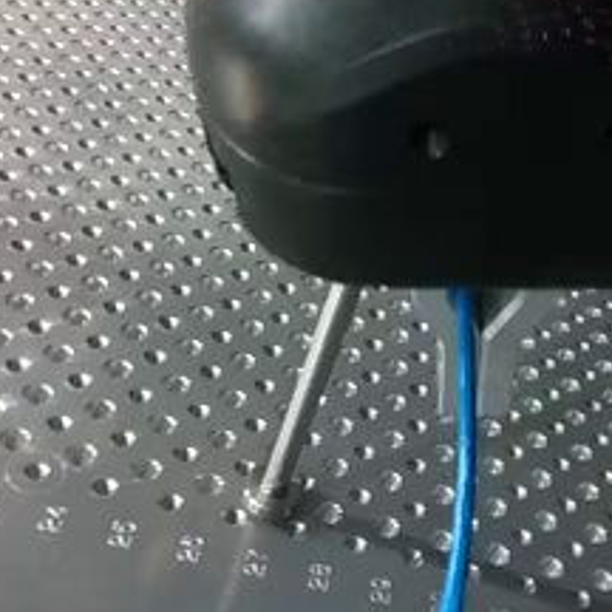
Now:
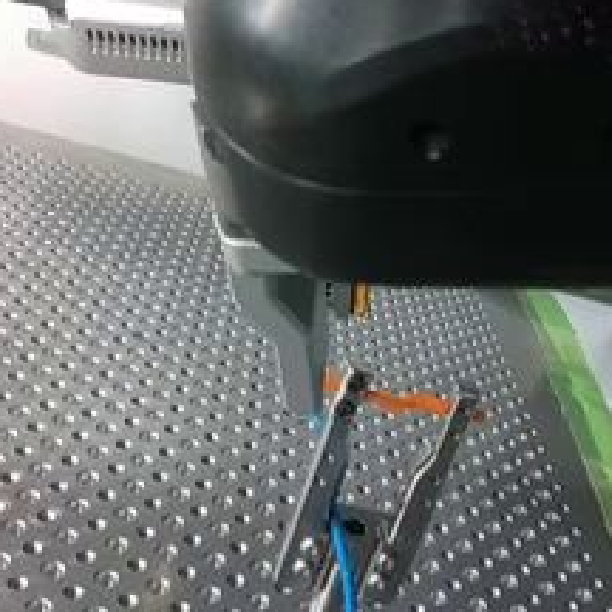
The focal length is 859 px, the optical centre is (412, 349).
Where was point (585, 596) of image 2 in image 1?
out of view
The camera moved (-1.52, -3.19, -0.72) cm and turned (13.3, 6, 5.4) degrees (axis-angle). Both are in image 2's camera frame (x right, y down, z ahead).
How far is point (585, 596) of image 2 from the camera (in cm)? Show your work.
In image 1: out of view, so can't triangulate
Estimated depth: about 42.7 cm
